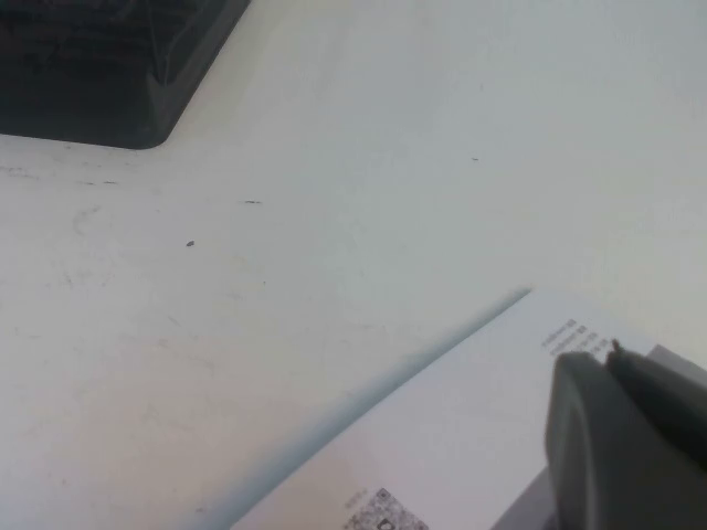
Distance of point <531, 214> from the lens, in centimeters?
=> 37.0 centimeters
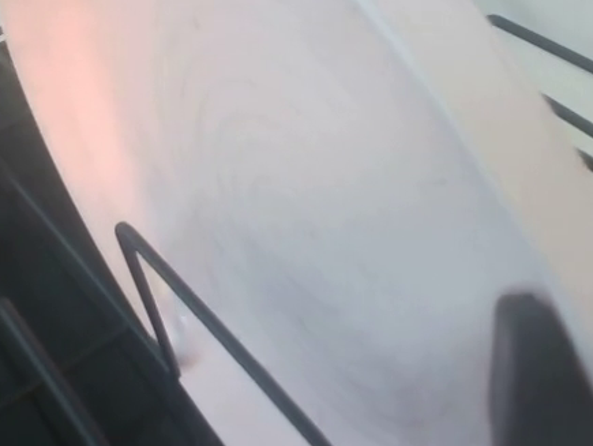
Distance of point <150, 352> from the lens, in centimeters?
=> 26.3 centimeters
